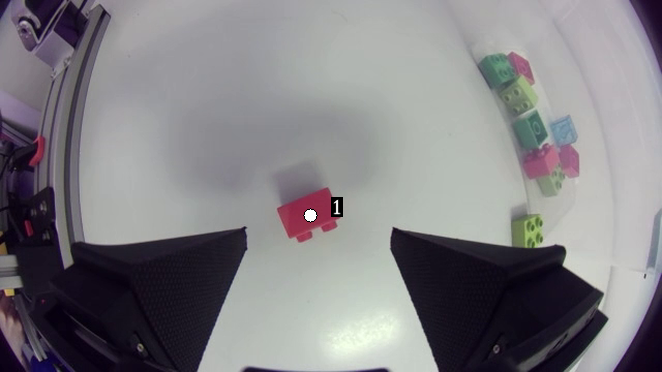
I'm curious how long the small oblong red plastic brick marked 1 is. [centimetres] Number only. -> 3.2
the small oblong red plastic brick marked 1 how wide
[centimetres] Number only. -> 2.0
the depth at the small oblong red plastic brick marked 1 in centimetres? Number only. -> 12.9
